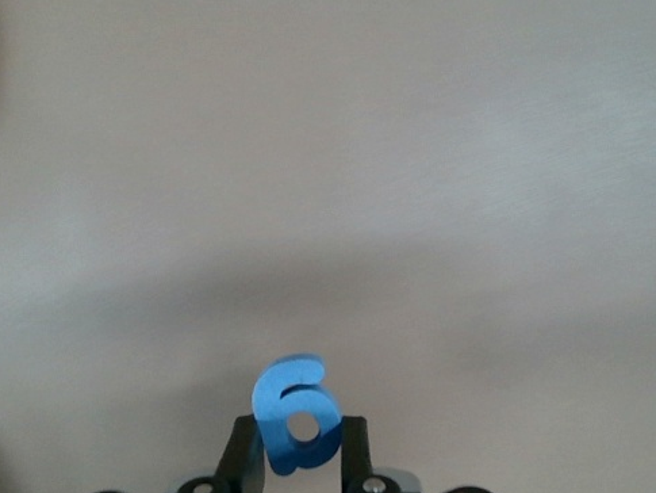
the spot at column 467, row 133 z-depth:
24.3 cm
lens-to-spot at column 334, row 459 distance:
25.2 cm
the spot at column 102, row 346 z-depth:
26.8 cm
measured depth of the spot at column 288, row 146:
25.3 cm
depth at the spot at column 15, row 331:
27.4 cm
